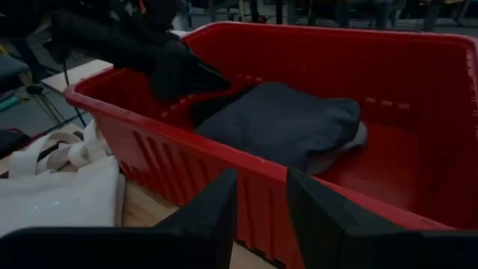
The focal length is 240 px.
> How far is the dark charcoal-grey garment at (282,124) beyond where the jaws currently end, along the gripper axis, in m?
0.323 metres or so.
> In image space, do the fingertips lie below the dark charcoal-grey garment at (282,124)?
Yes.
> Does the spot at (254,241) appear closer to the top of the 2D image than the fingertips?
No.
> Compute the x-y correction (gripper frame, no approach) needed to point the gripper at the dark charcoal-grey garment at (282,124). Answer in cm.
It's 6.5 centimetres to the right and 8.0 centimetres down.
